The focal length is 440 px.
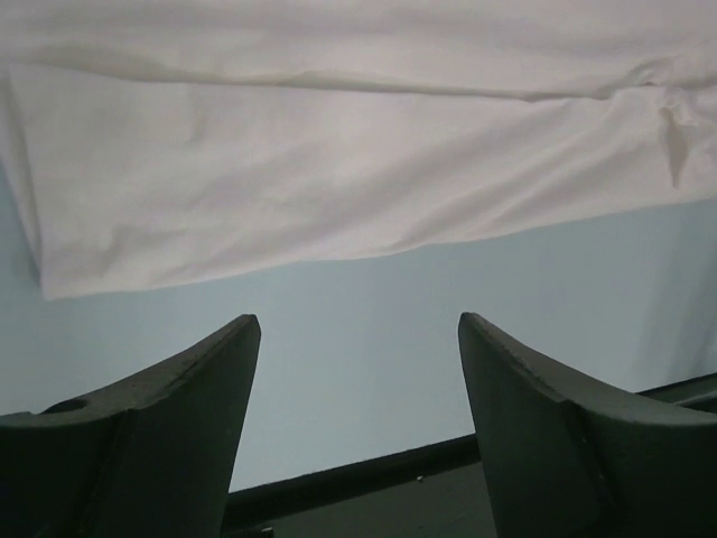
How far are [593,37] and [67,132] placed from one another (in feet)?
1.025

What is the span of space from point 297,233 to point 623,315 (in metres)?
0.329

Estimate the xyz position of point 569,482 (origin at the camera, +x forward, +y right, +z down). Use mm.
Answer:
(72, 35, 36)

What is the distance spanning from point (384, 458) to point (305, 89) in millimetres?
294

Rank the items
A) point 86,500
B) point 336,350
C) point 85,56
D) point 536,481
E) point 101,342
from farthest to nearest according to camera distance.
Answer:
point 336,350 > point 101,342 > point 85,56 > point 536,481 > point 86,500

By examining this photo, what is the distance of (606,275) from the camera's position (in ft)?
1.243

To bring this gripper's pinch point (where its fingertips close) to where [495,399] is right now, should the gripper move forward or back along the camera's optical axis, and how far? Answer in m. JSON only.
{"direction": "back", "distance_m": 0.037}

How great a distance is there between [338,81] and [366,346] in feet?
0.576

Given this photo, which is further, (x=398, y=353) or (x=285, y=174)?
(x=398, y=353)

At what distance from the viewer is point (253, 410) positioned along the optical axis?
300mm

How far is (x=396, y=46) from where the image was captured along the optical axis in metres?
0.242

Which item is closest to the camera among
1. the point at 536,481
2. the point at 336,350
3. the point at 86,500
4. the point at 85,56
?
the point at 86,500

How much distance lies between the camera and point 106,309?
0.796 feet

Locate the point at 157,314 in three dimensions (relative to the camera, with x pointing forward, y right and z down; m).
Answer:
(0.253, -0.117, 0.027)

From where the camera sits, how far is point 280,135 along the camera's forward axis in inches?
9.50

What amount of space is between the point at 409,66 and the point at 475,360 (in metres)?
0.184

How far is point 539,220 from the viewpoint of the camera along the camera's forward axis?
0.325m

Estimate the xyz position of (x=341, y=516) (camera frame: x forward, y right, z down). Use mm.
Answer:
(367, -16, 211)

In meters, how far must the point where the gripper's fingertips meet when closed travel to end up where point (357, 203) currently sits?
0.134

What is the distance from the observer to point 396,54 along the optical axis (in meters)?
0.244

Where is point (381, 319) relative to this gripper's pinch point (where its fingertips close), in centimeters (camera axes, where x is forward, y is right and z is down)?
(16.0, 1.7, 1.9)

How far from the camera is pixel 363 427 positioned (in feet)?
1.121

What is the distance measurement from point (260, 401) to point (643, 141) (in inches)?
13.47

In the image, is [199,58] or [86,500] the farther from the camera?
[199,58]

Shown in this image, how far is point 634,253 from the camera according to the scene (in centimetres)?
38.3

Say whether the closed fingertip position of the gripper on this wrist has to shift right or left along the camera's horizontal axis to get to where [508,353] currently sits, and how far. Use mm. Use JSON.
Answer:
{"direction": "right", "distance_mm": 38}

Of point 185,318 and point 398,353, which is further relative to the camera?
point 398,353
